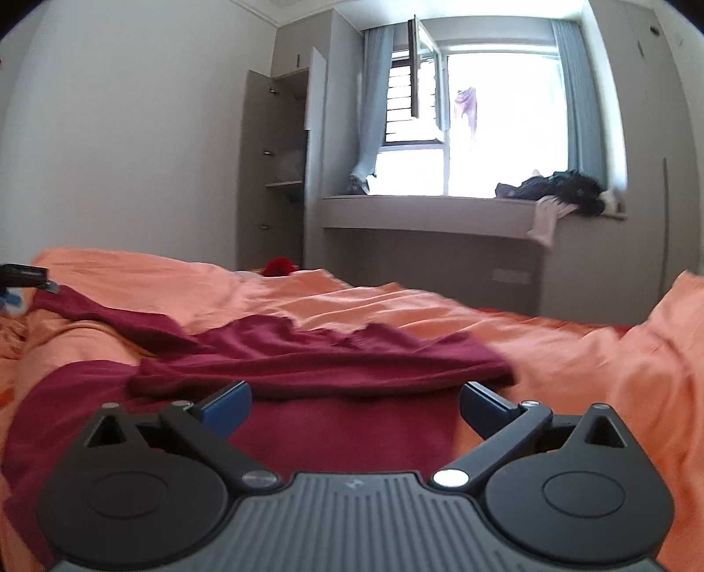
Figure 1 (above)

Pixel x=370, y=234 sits 231 centimeters from the camera.
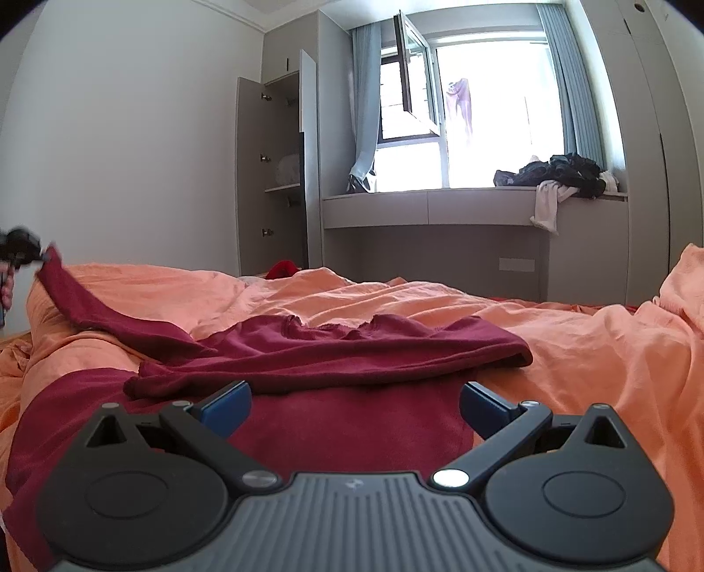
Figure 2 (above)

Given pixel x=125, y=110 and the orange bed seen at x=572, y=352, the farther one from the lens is pixel x=125, y=110.
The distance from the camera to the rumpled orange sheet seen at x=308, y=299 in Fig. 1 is 65 centimeters.
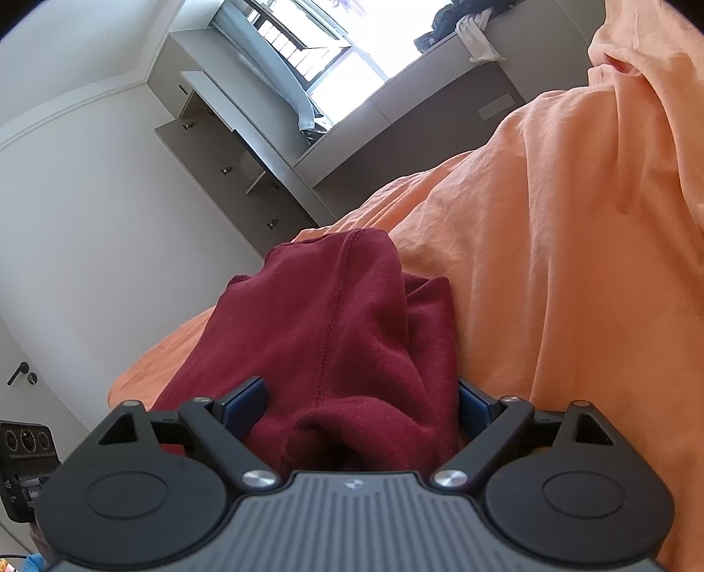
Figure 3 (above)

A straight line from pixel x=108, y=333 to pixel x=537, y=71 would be 256 centimeters long.
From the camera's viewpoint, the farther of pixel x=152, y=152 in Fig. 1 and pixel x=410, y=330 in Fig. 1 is pixel x=152, y=152 in Fig. 1.
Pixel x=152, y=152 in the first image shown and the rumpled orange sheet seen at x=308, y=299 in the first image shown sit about 157 centimeters from each other.
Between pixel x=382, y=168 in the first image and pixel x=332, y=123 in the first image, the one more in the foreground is pixel x=332, y=123 in the first image.
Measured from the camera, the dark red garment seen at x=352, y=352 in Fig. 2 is 30 centimeters away.
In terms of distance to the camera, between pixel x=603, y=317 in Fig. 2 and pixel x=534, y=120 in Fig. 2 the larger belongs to pixel x=534, y=120 in Fig. 2.
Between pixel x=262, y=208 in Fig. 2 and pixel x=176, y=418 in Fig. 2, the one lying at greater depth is pixel x=262, y=208 in Fig. 2.
